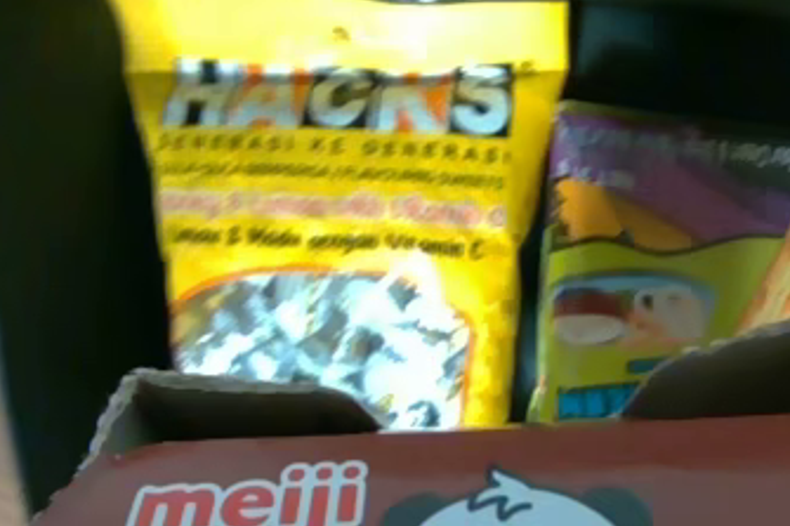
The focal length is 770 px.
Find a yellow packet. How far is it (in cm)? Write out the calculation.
Location: (343, 104)
Edge pixels: (157, 194), (532, 212)
Apparent size = √((532 − 157)² + (212 − 194)²) = 375 px
Physical size ≈ 9.5 cm
Depth = focal length × physical size ÷ apparent size = 770 × 9.5 ÷ 375 = 19.5 cm
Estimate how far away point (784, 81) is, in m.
0.185
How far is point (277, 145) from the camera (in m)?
0.189
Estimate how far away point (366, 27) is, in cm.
18.2
